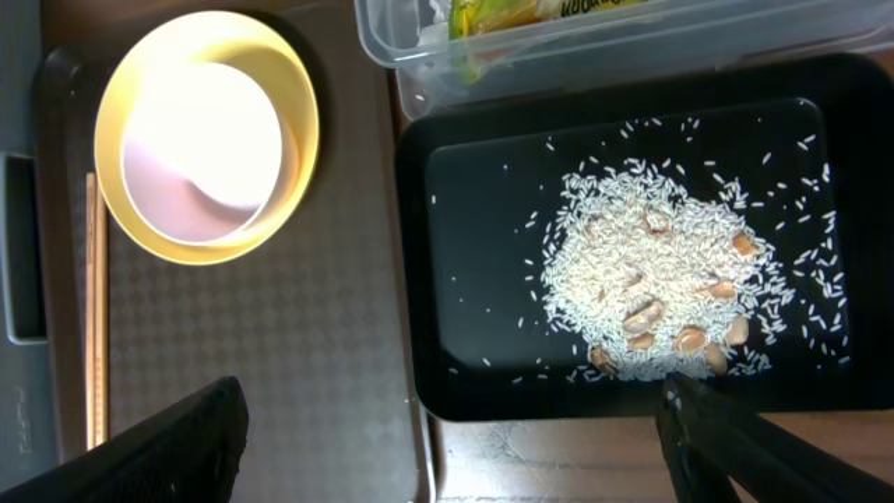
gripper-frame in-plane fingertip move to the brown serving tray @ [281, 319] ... 120 mm left and 114 mm down
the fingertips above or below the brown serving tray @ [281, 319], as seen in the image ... below
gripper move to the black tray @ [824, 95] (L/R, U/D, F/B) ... 221 mm right, 44 mm up and 205 mm forward
